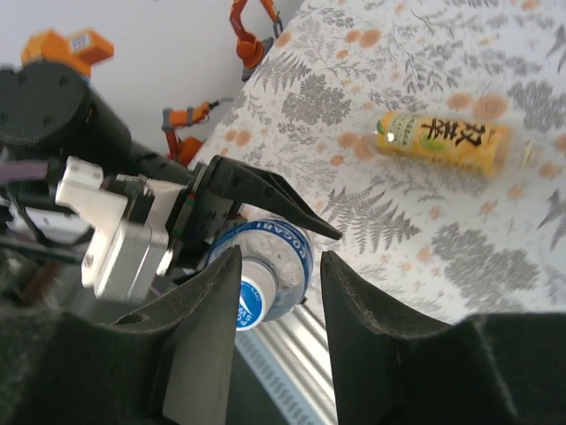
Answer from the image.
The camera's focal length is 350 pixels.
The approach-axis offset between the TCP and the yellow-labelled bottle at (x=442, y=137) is 27 centimeters.
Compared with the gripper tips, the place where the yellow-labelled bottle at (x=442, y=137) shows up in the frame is higher.
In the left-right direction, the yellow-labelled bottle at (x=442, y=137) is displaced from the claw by 20 centimeters to the right.
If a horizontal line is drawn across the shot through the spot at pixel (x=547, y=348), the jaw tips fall above it.
